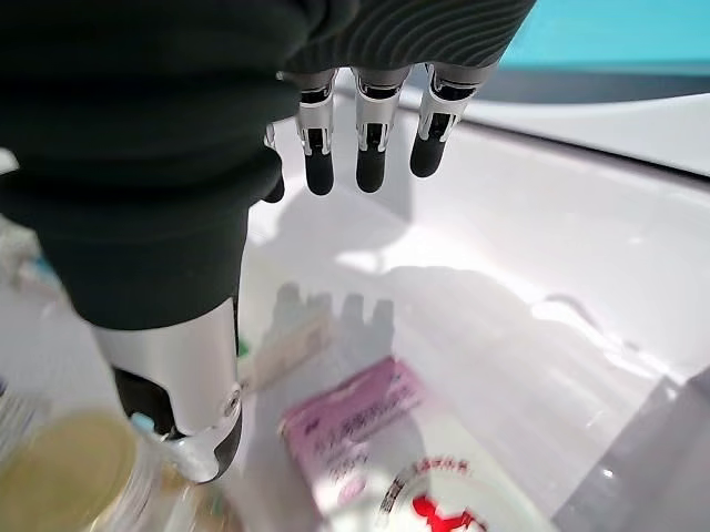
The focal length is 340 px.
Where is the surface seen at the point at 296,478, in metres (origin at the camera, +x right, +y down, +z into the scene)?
(-0.028, 0.115, 0.185)

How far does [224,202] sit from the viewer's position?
0.181 ft

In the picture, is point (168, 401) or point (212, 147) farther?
point (168, 401)

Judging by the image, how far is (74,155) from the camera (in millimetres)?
45

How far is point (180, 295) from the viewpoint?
62 mm

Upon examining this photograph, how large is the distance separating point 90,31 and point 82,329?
0.227 meters

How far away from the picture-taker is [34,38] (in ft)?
0.123

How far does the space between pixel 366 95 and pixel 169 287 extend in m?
0.096

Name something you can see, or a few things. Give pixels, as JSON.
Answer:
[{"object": "small flat pink-and-white packet", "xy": [355, 420]}]

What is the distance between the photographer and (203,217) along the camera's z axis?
5.4 centimetres

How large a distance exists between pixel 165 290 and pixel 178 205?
17mm

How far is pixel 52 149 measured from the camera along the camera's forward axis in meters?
0.044

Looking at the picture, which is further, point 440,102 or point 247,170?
point 440,102

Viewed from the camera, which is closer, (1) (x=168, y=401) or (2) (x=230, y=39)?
(2) (x=230, y=39)

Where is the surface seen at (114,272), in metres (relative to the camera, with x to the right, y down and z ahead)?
(-0.038, 0.001, 0.056)

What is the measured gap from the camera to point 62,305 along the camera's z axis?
223mm

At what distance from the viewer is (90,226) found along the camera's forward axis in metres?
0.049

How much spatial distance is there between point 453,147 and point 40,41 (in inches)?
9.98
